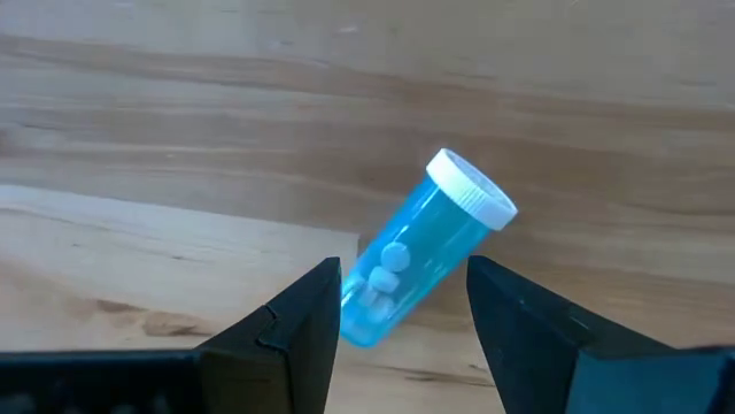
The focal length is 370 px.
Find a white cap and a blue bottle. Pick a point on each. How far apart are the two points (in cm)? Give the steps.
White cap: at (467, 188), depth ≈ 9.6 cm
Blue bottle: at (457, 207), depth ≈ 10.1 cm
Gap across the image ≈ 0.5 cm
Depth gap = 10.1 - 9.6 = 0.5 cm
Total distance = √(gap across the image² + depth gap²) = √(0.5² + 0.5²) = 0.7 cm
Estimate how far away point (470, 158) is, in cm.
11.4
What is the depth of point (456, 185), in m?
0.097
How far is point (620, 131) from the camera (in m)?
0.106
